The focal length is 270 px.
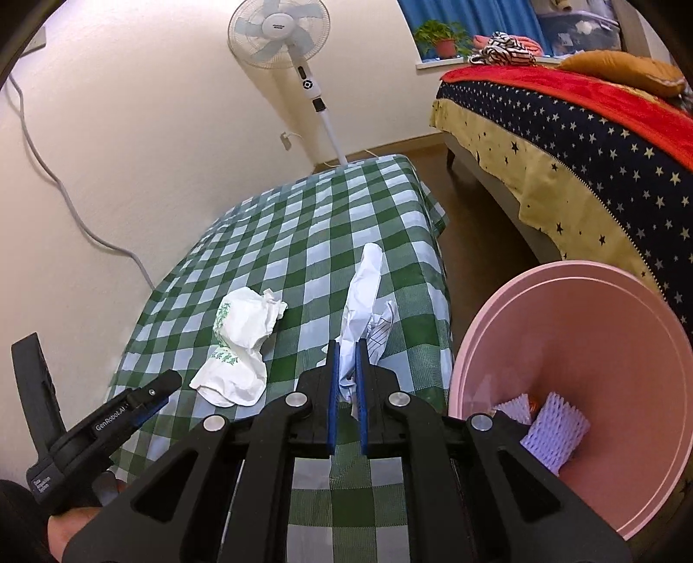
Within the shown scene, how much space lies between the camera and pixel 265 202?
1.692 ft

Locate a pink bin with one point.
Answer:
(607, 346)

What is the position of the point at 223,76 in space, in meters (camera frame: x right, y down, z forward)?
(-0.452, -0.770, 0.677)

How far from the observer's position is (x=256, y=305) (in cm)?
24.0

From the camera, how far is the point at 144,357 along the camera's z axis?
0.288 m

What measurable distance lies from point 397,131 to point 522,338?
1.401 metres

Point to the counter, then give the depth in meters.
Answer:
(302, 225), 0.382 meters

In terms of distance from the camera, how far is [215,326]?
0.239 m

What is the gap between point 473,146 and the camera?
0.599 meters

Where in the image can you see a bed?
(584,143)

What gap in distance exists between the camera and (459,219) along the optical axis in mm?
856

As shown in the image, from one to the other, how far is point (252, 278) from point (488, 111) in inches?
23.04

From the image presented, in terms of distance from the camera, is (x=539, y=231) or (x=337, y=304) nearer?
(x=337, y=304)

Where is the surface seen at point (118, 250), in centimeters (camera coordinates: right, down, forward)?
(-40.4, -6.2, 34.0)

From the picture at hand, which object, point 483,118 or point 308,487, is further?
point 483,118

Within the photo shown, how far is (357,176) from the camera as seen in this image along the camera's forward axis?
17.06 inches

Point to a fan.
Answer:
[277, 32]

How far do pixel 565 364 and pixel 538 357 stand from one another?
0.146 feet

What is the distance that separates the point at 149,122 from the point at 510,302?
73.6 cm

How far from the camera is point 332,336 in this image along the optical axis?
0.709 feet
